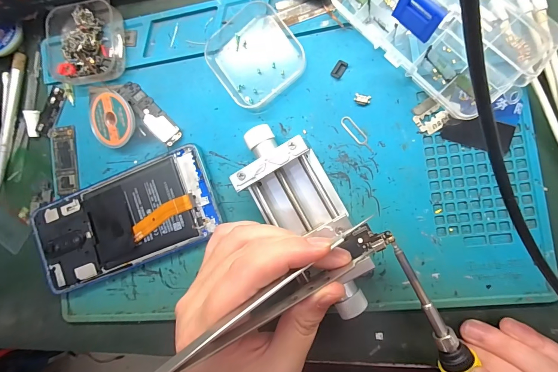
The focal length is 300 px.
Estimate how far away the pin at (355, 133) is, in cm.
21.7
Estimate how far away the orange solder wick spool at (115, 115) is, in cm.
24.1
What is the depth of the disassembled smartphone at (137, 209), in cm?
24.1
